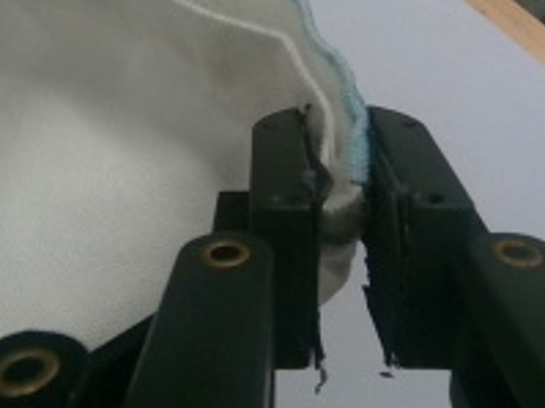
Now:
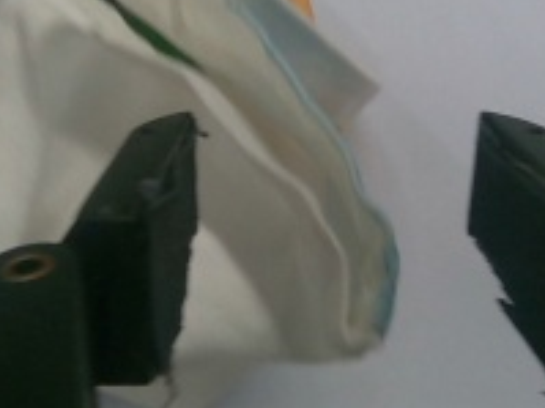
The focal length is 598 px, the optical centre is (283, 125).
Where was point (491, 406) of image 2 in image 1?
out of view
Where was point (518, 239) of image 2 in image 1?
on the gripper
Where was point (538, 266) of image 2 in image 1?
on the gripper
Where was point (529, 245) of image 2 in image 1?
on the gripper
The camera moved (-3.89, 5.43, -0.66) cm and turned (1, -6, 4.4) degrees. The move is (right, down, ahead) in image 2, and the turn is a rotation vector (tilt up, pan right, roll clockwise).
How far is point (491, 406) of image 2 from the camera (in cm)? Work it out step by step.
Match in image 1: out of view, so can't triangulate
Depth: about 21.8 cm
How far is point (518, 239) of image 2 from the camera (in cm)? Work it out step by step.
Match in image 1: it moves with the camera, so can't triangulate
Depth: about 8.4 cm
